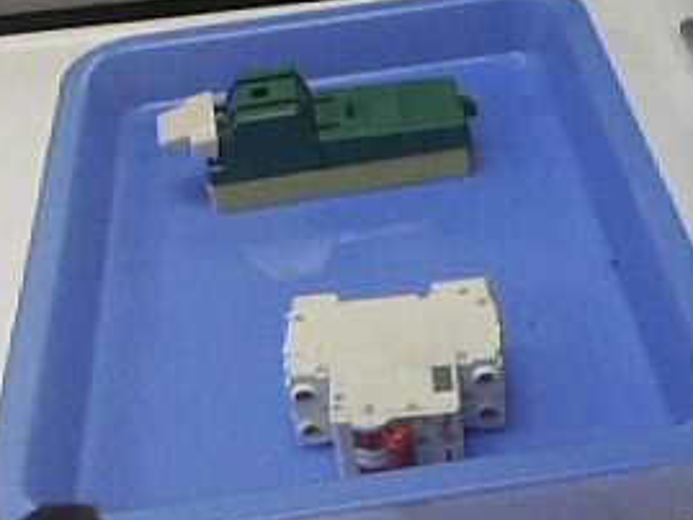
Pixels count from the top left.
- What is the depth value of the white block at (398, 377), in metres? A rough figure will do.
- ~0.43m.
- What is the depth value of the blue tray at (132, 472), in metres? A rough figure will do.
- ~0.45m.
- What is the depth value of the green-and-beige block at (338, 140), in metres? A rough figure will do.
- ~0.55m.
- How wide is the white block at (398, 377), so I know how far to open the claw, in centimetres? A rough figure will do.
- ~7cm.
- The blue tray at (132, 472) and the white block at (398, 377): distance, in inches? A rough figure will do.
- ~4in.
